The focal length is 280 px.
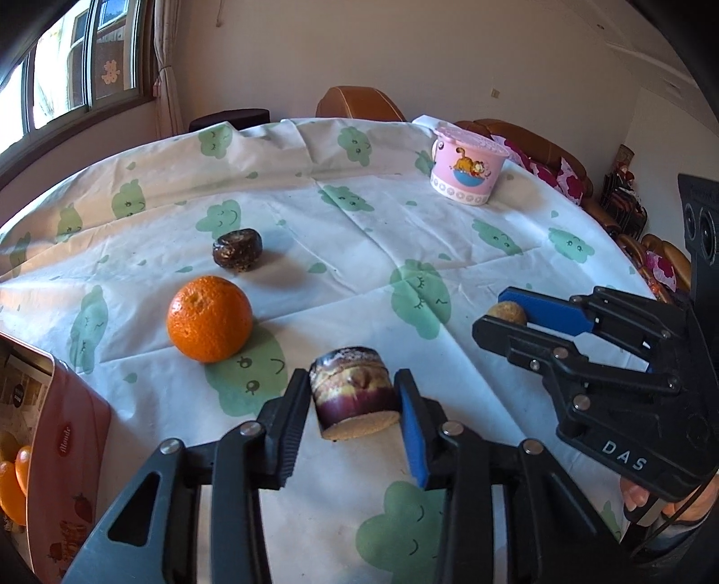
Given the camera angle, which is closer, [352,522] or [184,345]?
[352,522]

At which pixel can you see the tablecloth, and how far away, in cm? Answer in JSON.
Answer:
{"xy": [360, 215], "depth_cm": 24.6}

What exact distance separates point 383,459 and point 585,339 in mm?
212

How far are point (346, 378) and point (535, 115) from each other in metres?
3.366

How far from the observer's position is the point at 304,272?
18.7 cm

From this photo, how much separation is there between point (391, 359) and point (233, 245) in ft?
0.409

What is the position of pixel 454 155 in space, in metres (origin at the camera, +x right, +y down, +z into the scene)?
(0.123, -0.182, 0.276)

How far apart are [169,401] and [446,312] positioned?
176 millimetres

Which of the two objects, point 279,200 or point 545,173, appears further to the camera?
point 545,173

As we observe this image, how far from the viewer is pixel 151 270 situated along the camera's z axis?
171mm

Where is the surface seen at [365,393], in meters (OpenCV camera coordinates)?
(0.005, 0.031, 0.095)

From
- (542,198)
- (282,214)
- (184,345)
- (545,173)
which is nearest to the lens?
(184,345)

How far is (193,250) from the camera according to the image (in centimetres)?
19.2

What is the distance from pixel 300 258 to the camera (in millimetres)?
196

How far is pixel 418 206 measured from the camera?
0.281 meters

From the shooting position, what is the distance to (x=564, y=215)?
274mm

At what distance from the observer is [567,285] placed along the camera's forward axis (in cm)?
22.6

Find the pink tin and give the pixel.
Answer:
[68, 442]

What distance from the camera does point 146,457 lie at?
89 millimetres
